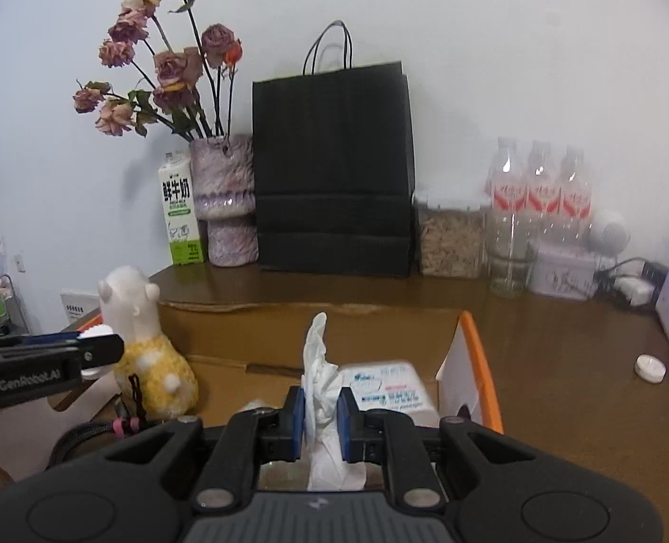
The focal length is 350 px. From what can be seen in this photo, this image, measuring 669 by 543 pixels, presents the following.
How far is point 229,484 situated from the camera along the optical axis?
0.182 feet

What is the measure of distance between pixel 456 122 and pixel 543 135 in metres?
0.155

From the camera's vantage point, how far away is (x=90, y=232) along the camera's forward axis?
89.0 cm

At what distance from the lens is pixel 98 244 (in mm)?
894

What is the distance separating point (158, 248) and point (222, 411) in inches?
26.94

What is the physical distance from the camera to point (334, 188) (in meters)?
0.528

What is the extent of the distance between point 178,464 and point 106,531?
0.028 m

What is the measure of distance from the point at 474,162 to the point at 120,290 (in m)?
0.549

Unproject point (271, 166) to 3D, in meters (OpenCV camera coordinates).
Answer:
(-0.101, -0.173, 0.550)

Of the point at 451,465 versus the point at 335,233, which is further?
the point at 335,233

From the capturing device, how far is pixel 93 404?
240 mm

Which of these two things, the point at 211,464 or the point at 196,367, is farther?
the point at 196,367

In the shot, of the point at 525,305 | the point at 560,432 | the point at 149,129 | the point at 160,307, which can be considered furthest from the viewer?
the point at 149,129

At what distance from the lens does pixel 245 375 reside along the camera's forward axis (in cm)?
31.1

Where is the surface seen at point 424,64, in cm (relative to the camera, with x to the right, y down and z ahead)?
(15.6, -36.1, 51.7)

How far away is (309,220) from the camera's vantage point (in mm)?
554

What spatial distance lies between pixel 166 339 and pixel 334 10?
615 millimetres

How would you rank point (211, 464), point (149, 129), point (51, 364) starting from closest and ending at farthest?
point (211, 464) < point (51, 364) < point (149, 129)

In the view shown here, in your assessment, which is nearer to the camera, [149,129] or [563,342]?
[563,342]

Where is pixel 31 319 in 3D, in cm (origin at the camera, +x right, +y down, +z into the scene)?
(-149.5, 18.3, 124.9)

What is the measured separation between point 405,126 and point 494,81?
21.3 centimetres

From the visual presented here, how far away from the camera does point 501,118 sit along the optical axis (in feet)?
1.672

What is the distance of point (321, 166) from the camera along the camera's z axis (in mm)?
525
